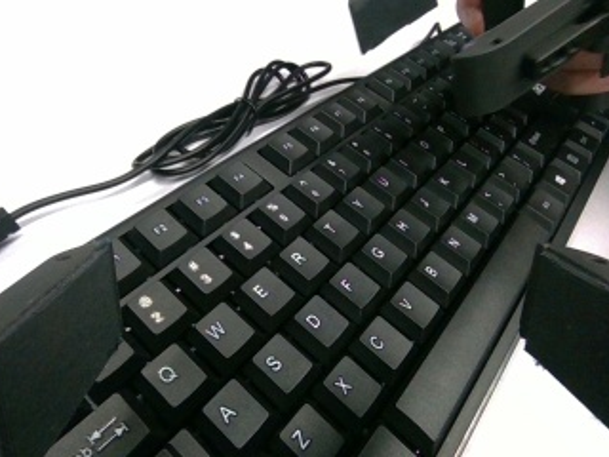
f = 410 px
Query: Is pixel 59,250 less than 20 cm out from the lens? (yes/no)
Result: Yes
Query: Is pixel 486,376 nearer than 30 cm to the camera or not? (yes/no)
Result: Yes
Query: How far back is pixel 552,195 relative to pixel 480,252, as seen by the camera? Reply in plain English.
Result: Close to 3.1 cm.
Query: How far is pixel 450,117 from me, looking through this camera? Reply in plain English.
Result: 22.0 cm, roughly.
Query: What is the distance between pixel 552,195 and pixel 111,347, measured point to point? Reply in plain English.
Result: Close to 19.8 cm.
